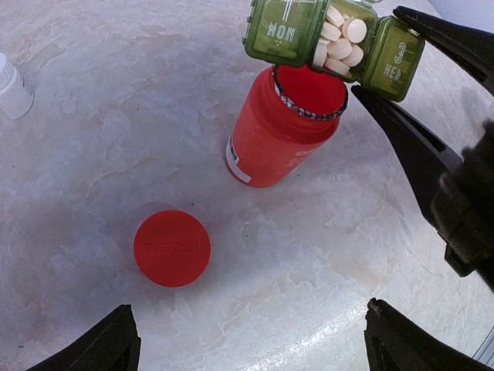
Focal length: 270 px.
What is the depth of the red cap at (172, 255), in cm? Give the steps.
Actual size ~ 5.0 cm
Edges: (172, 211), (172, 287)
Size in the image = 287 - 211 = 76 px
Distance from the camera = focal length * actual size / size in the image = 270 * 5.0 / 76 = 17.8 cm
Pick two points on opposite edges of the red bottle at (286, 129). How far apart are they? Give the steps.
Actual size ~ 4.8 cm
Edges: (242, 110), (321, 144)
Size in the image = sqrt((321 - 242)**2 + (144 - 110)**2) = 86 px
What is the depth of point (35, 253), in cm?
15.7
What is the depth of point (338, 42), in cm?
11.0
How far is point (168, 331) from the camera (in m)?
0.17
